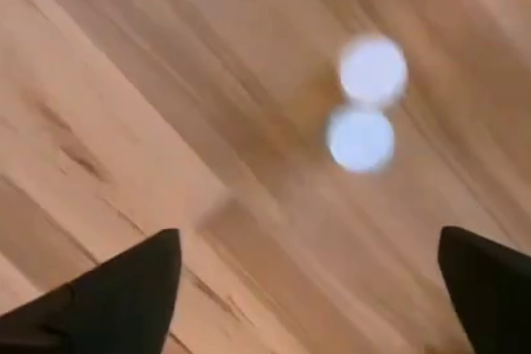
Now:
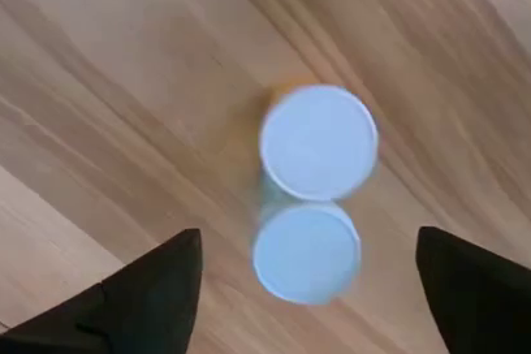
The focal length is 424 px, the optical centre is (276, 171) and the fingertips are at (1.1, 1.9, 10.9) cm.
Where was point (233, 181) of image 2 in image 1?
[305, 130]
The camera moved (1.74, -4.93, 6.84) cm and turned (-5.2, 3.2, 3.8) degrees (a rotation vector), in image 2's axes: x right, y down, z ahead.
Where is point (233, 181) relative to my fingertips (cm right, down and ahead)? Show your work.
In image 1: (305, 130)
Lens distortion: small
With the camera's turn undone = (305, 130) rotated by (5.2, -3.2, -3.8) degrees = (277, 90)
Parallax in y = 90 - 181 = -91 px
Pixels from centre = 90 - 171 = -81 px
Depth = (focal length * move down - pixels from centre * move ahead) / parallax = (424 * (-4.93) - (-81) * 6.84) / (-91) = (-2090.32 - (-554.04)) / (-91) = -1536.28 / (-91) = 16.9 cm
Right of the camera = (x - centre x) * depth / focal length = (233 - 276) * 16.9 / 424 = -1.7 cm
Down from the camera = (y - centre y) * depth / focal length = (181 - 171) * 16.9 / 424 = 0.4 cm
From the fingertips = (right, down, depth) - fingertips = (-1.7, 0.4, 16.9) - (1.1, 1.9, 10.9) = (-2.8, -1.5, 6.0) cm
Between the fingers? no
